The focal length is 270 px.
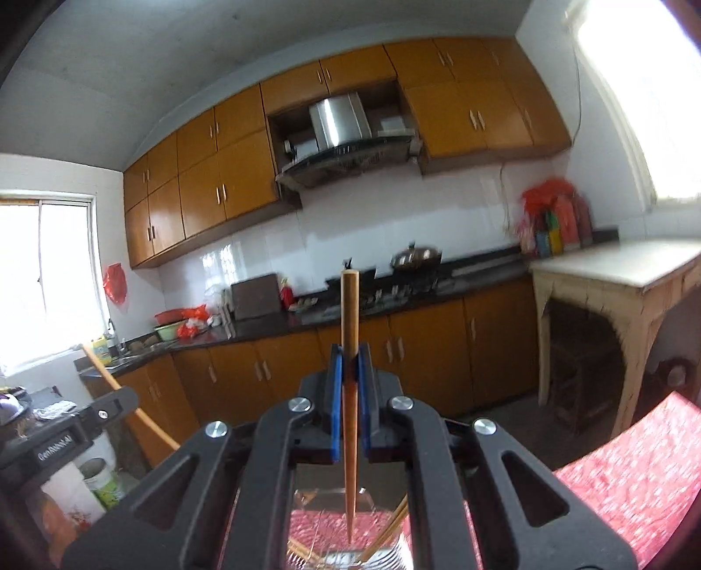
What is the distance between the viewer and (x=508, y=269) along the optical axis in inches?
52.52

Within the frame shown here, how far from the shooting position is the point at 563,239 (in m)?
1.31

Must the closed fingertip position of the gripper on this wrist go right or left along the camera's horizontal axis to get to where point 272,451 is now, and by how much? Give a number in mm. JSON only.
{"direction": "left", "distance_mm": 21}

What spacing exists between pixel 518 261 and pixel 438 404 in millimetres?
1006

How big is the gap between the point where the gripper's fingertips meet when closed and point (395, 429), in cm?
5.8

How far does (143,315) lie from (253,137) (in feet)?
5.87

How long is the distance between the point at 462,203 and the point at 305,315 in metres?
1.29

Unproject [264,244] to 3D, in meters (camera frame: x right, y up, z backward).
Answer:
(-0.649, 0.314, -1.971)

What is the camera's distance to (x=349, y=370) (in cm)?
11.2

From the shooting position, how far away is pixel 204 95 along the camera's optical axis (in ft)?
5.00

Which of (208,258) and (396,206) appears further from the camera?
(208,258)

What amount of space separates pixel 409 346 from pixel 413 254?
1.614 feet

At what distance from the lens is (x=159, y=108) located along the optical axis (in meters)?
1.43

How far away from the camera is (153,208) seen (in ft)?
5.58

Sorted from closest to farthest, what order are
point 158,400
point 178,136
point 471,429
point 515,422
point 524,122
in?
point 471,429, point 515,422, point 524,122, point 158,400, point 178,136

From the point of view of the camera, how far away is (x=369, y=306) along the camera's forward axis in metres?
1.38

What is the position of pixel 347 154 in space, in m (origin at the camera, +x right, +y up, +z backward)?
(-0.013, 0.727, -1.374)

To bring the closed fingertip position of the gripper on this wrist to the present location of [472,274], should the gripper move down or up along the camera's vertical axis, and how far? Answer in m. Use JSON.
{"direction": "up", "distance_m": 0.107}

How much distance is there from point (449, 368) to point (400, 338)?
1.035 ft

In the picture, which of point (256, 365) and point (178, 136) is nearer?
point (256, 365)

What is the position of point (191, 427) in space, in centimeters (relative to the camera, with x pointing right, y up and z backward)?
(-115.8, -103.6, -152.1)

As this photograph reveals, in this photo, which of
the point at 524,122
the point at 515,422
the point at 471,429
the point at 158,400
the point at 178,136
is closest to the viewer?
the point at 471,429

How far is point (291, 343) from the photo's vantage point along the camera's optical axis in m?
1.39

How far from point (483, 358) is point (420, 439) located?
1404 mm

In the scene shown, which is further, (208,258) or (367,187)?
(208,258)

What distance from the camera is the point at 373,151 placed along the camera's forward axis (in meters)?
1.39

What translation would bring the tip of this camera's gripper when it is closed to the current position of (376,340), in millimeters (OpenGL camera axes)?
(133, -234, -1190)
